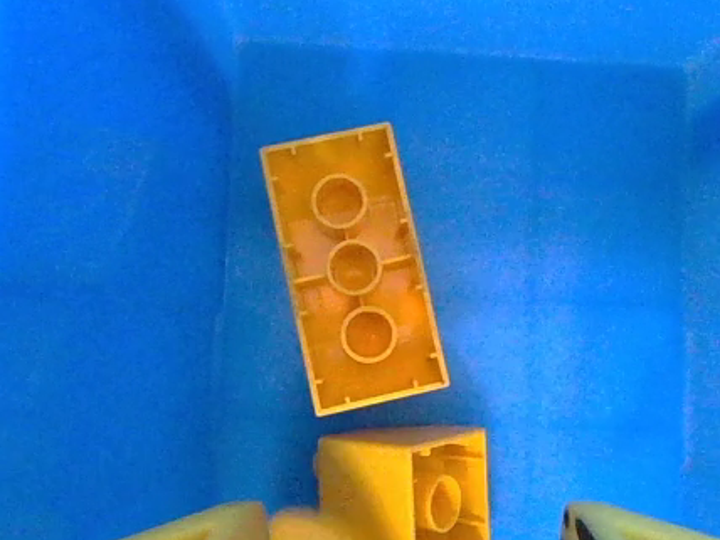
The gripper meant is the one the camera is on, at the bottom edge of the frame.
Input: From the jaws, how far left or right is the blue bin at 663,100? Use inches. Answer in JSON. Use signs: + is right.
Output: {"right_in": 2.8}
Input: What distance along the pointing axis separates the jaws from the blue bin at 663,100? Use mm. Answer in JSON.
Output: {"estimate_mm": 120}
